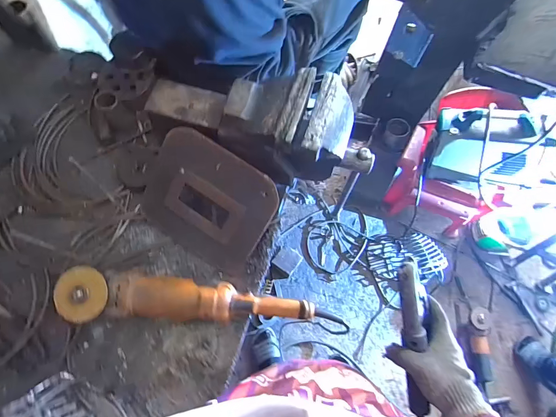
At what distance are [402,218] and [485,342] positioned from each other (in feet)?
1.919

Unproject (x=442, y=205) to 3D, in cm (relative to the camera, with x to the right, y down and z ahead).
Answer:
(68.7, -1.1, 136.0)

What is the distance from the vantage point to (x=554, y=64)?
0.647m

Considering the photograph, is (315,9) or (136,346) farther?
(315,9)

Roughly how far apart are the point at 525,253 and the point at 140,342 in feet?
5.045

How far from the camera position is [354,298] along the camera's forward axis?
1406mm

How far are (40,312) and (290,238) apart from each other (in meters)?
1.046

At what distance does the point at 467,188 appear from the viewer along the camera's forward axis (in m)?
1.284

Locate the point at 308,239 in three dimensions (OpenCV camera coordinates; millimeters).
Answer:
(142, 143, 1486)

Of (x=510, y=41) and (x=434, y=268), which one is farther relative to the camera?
(x=434, y=268)

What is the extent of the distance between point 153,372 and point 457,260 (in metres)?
1.362

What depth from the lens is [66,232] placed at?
22.69 inches

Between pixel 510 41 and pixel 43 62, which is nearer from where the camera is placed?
pixel 43 62

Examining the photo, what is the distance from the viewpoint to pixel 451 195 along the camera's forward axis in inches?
52.08

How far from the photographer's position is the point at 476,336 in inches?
51.30

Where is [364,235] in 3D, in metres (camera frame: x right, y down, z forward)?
(0.402, 0.125, 1.500)

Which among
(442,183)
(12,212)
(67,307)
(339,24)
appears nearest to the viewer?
(67,307)

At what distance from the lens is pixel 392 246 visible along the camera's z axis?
1.457 meters

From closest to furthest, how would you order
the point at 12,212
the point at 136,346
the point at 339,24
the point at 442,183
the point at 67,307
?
1. the point at 67,307
2. the point at 136,346
3. the point at 12,212
4. the point at 339,24
5. the point at 442,183

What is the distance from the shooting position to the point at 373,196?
152.0 cm

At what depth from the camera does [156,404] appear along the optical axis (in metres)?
0.494

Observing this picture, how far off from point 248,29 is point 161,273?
44.3cm

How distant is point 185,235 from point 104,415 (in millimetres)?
298
